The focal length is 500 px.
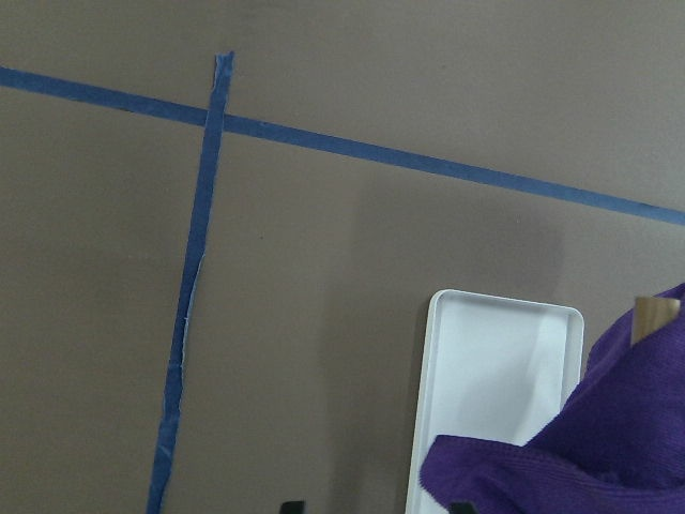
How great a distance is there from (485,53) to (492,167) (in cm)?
7.6

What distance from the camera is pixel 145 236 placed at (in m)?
0.27

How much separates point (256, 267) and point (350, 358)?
0.08 m

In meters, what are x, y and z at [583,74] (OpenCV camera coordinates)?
(0.168, -0.129, 0.346)

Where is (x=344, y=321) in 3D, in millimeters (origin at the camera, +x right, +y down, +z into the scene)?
(1, 36, 290)

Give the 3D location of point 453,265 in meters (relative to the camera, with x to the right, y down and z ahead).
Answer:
(0.069, 0.003, 0.311)

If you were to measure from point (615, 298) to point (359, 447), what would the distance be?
203 millimetres

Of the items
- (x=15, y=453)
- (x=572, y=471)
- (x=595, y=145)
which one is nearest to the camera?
(x=572, y=471)

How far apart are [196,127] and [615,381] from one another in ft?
0.78

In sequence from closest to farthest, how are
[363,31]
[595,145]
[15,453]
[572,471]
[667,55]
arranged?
[572,471], [15,453], [363,31], [595,145], [667,55]

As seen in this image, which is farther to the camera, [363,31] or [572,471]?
[363,31]

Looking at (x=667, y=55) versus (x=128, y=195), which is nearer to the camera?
(x=128, y=195)

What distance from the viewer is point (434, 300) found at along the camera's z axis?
30.2cm

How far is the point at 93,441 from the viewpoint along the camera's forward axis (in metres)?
0.25

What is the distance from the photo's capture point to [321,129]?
0.29 meters

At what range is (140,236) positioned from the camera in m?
0.26

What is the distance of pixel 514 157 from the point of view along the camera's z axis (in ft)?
1.07

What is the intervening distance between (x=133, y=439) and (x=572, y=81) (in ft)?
1.16

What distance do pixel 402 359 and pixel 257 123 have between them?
0.16 meters

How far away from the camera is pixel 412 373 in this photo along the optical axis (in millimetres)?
299

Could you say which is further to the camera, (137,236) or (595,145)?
(595,145)

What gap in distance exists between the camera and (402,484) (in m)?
0.29

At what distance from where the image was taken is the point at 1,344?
0.802ft
